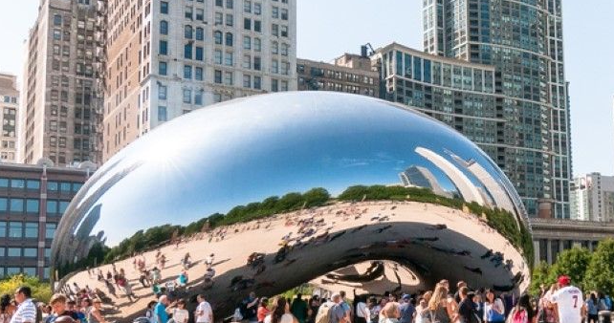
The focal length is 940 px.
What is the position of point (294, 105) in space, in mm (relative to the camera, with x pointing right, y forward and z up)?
(-333, 24840, 1479)

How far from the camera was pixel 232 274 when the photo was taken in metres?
22.6

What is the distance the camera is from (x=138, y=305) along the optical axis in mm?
22794

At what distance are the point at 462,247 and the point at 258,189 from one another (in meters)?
6.18

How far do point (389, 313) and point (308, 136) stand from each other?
33.2ft

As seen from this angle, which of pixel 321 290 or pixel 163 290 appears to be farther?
pixel 321 290

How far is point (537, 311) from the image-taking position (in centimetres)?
2625

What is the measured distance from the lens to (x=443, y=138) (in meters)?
25.5

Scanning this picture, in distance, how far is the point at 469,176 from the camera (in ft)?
82.9

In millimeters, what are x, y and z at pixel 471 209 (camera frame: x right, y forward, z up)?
(4386, 24990, -1294)

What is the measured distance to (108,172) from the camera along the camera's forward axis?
24.4 m

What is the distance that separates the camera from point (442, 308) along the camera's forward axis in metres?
18.3

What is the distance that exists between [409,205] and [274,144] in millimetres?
3814

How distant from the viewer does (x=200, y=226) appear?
22.2 meters

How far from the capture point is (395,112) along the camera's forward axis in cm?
2567

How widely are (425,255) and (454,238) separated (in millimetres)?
933

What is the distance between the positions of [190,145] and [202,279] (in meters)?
3.27

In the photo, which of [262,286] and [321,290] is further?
[321,290]

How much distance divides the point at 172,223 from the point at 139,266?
126cm

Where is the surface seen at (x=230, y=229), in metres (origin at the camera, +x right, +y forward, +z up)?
(-1.76, 22.26, -1.58)
